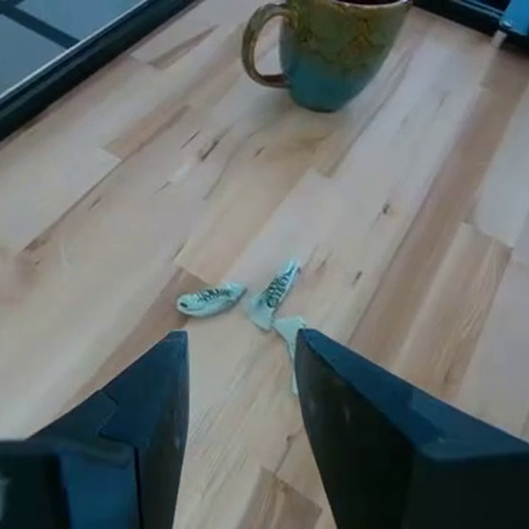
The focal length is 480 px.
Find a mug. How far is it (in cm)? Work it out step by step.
Location: (337, 34)
Edge pixels: (241, 55), (385, 55)
Apparent size = 385 - 241 = 144 px
True size ≈ 11.9 cm
Distance = focal length × true size / apparent size = 480 × 11.9 / 144 = 39.7 cm
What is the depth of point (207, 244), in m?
0.363
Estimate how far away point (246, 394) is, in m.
0.304
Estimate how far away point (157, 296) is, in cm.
33.7
